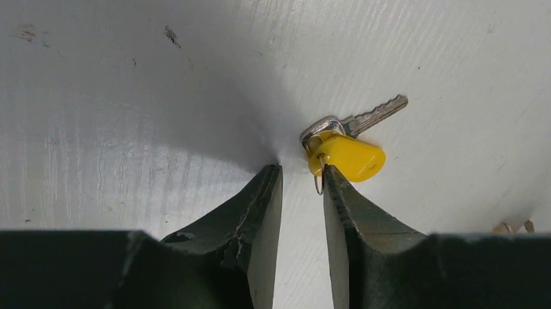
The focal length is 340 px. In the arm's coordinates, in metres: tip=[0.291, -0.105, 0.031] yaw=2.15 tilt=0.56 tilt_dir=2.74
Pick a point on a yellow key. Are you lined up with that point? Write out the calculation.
Yellow key: pixel (357, 157)
Going straight down, the gripper lands at: (291, 158)
Error right in the image ≈ 0.031 m
Error up in the image ≈ -0.004 m
Image right, in the arm's axes = (cos(yaw), sin(yaw)) = (cos(2.15), sin(2.15)) = (-0.547, 0.837)
Image up, in the arm's axes = (-sin(yaw), cos(yaw)) = (-0.837, -0.547)
Move = error right × image right + error up × image up = 0.031 × (-0.547, 0.837) + (-0.004) × (-0.837, -0.547) = (-0.014, 0.028) m
Target = tip + move = (0.291, -0.105) + (-0.014, 0.028) = (0.277, -0.077) m
Length of the move = √((-0.014)² + 0.028²) = 0.031 m
Lined up (within 0.02 m)? 0.031 ≥ 0.02, so no
